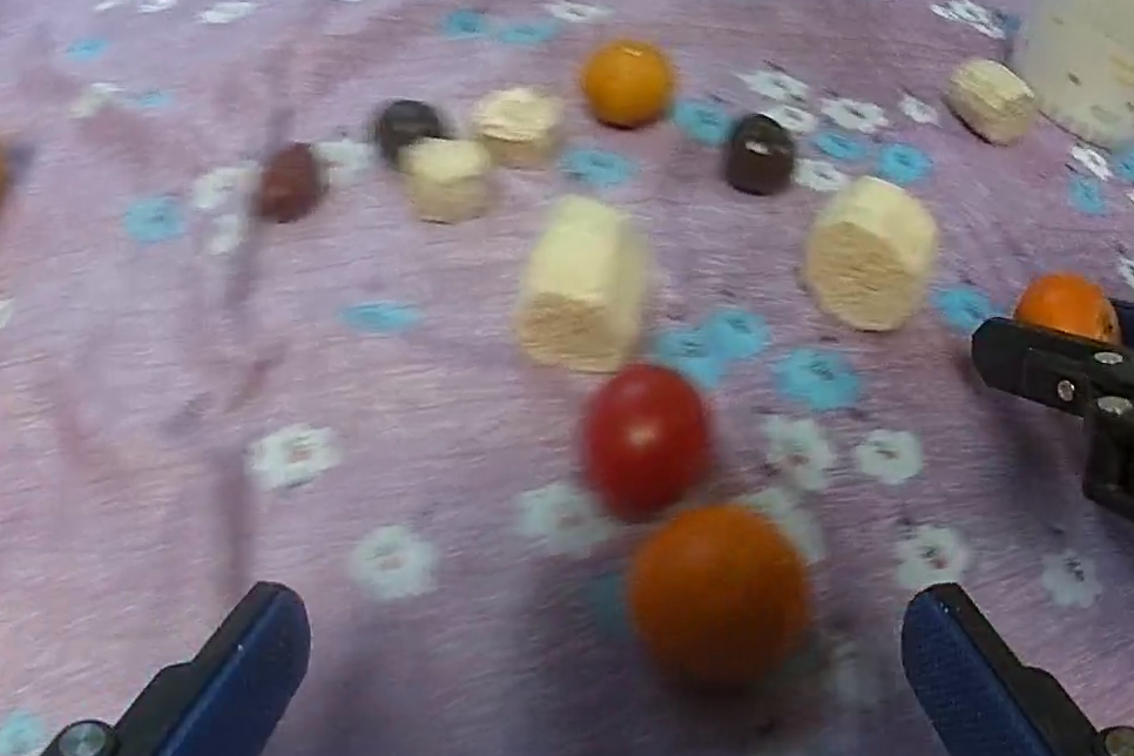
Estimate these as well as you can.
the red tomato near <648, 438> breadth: 3.0 centimetres.
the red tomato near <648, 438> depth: 14.4 centimetres.
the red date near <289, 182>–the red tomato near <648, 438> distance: 13.8 centimetres.
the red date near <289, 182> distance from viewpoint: 19.9 centimetres.
